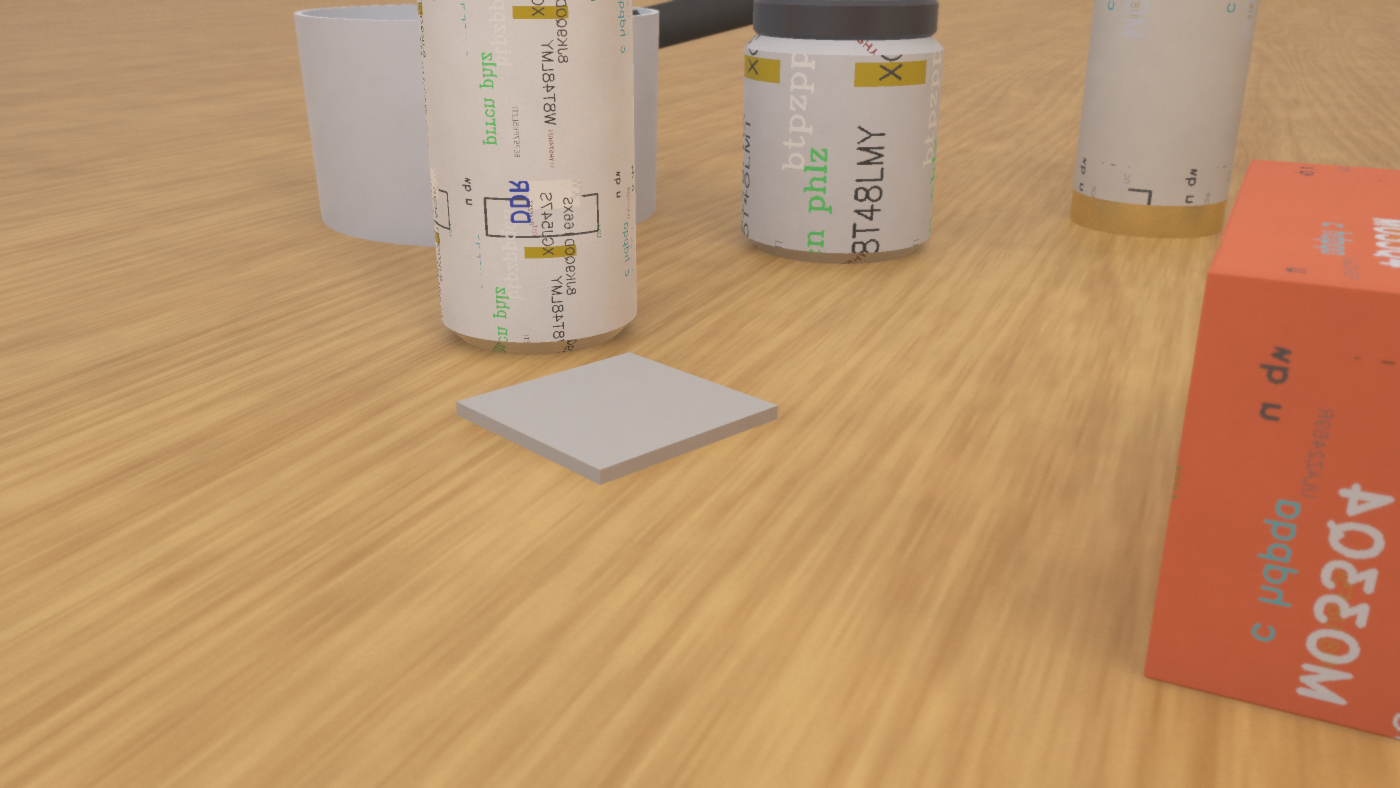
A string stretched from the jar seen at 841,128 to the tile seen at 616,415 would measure 201 mm.
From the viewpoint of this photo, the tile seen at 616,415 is 322 mm away.
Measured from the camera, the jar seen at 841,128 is 470 mm away.
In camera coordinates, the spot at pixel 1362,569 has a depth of 191 mm.
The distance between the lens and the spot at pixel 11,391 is 350 mm.
